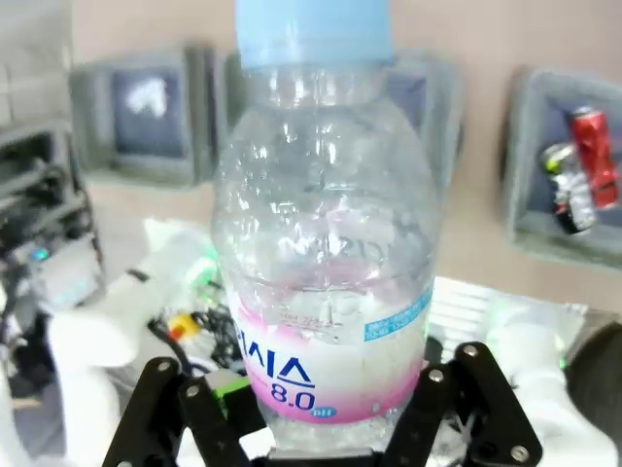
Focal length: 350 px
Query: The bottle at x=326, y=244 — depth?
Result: 3.0 inches.
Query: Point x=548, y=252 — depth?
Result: 14.6 inches.
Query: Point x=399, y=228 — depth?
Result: 3.2 inches.
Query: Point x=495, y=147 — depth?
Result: 16.1 inches.
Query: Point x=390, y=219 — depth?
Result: 3.1 inches.
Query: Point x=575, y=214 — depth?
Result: 14.1 inches.
